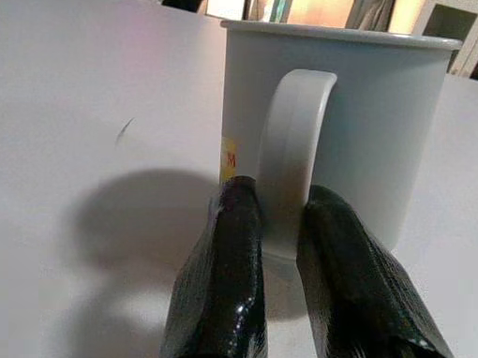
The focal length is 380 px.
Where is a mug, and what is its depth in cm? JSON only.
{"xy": [365, 117], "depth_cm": 10.7}
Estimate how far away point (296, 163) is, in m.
0.085
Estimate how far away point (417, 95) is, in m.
0.113
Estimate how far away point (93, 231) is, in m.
0.150
